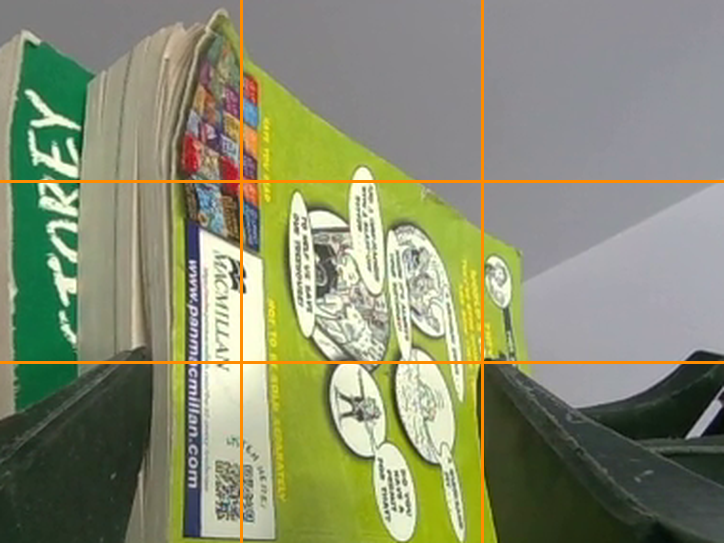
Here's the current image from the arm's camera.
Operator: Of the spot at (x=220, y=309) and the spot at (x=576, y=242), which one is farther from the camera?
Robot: The spot at (x=576, y=242).
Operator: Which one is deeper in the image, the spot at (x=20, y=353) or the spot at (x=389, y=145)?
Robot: The spot at (x=389, y=145).
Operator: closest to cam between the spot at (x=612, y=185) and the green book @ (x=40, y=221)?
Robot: The green book @ (x=40, y=221).
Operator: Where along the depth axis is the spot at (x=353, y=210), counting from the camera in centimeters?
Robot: About 23.6 centimeters.
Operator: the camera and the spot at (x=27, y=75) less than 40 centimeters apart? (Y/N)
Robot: Y.
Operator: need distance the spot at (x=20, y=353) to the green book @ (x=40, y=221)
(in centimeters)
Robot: About 3.4 centimeters.
